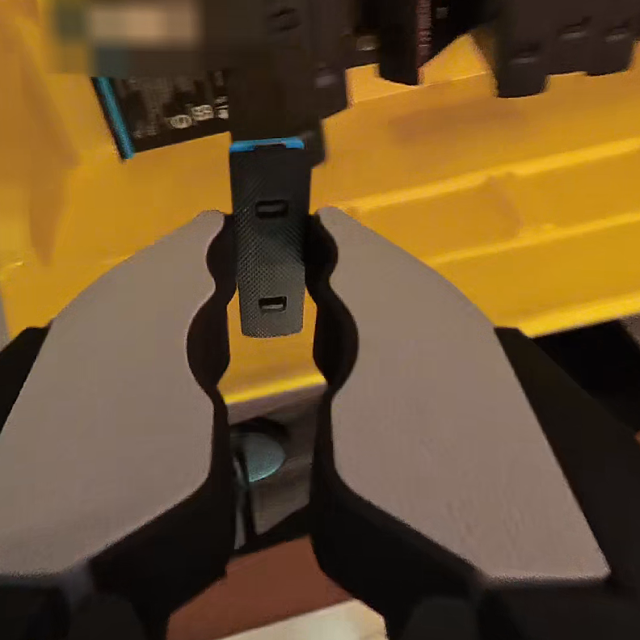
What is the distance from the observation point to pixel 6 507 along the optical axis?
0.226 feet

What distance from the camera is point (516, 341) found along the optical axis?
9.5 cm

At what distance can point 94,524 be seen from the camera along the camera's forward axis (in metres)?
0.068

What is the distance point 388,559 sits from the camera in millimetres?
72

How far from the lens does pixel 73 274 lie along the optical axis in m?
0.181

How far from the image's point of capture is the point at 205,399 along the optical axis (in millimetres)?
83
